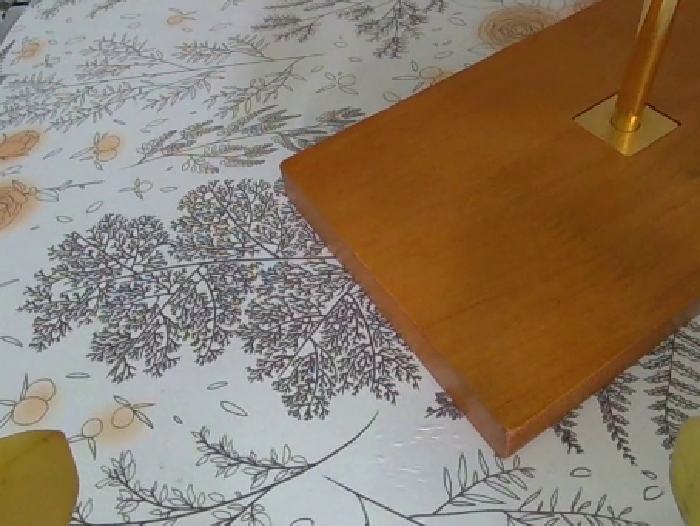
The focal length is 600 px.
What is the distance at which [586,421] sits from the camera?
6.26 inches

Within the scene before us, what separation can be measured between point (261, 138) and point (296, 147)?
18 mm

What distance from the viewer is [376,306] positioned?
0.188 metres

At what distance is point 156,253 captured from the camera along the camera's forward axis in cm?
21.6

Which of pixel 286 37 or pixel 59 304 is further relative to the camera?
pixel 286 37

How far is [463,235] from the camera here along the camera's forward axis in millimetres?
182

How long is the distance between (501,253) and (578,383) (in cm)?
4.3

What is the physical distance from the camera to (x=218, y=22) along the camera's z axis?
1.016 feet

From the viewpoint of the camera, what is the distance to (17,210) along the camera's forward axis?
0.790 ft

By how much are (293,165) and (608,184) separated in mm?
104

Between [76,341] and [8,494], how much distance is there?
0.125 meters

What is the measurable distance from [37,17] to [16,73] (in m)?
0.056

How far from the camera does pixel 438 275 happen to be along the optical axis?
0.174 metres

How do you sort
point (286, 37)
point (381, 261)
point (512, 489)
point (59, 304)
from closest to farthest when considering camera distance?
point (512, 489), point (381, 261), point (59, 304), point (286, 37)

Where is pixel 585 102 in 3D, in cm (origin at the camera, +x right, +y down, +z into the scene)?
(8.5, -5.8, 21.1)

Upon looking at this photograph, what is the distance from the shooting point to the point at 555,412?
0.503 feet

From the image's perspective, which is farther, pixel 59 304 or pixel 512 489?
pixel 59 304

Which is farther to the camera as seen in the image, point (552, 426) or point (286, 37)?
point (286, 37)

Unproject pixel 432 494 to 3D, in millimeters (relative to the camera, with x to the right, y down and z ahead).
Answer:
(21, 58, 153)

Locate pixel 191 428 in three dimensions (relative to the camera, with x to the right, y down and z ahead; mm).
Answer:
(-45, 47, 173)

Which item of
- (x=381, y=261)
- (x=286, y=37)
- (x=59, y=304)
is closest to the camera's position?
(x=381, y=261)

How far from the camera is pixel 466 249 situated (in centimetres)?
17.8

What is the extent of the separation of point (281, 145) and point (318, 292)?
0.076 m
